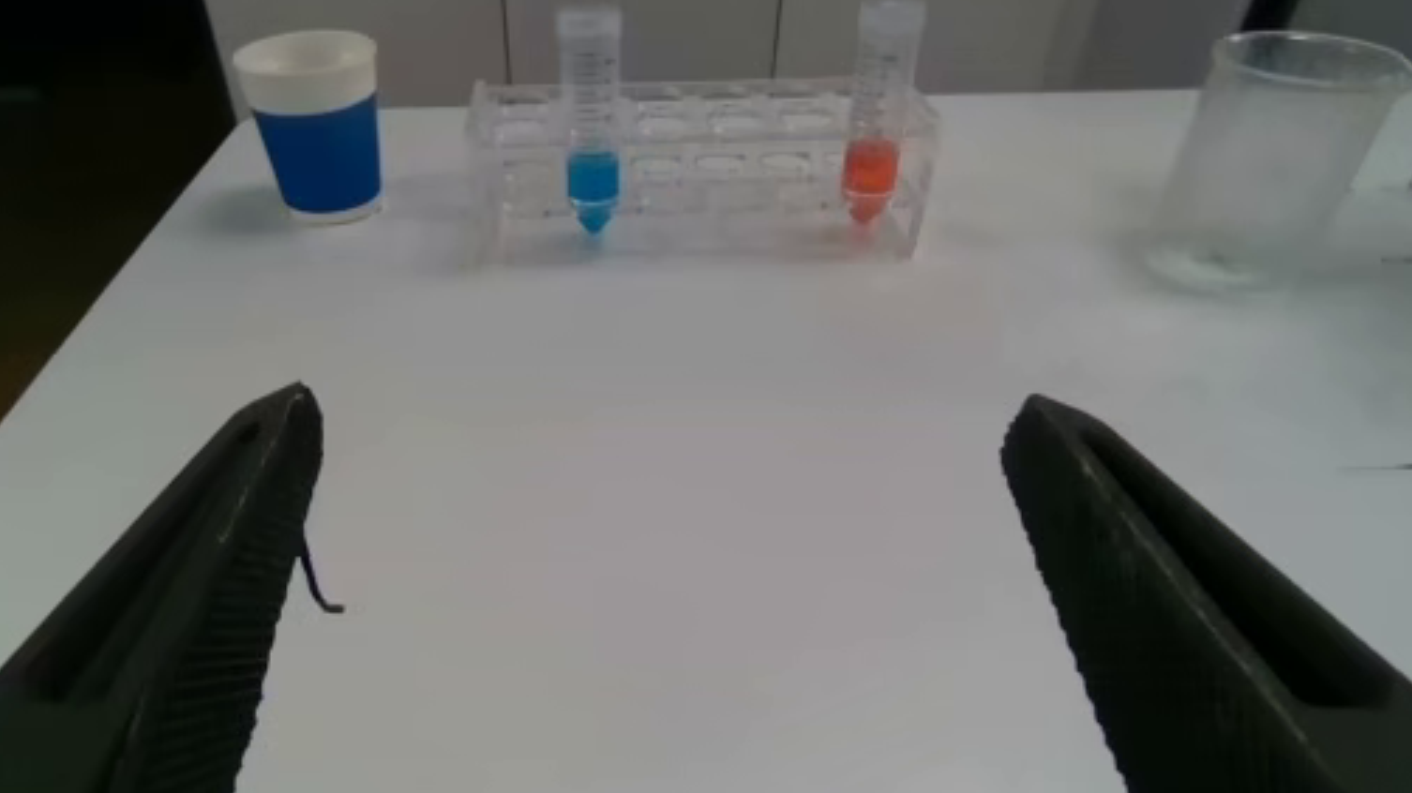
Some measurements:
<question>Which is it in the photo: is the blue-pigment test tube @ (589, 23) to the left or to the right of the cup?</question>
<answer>right</answer>
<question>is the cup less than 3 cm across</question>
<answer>no</answer>
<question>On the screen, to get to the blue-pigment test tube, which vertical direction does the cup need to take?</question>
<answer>up</answer>
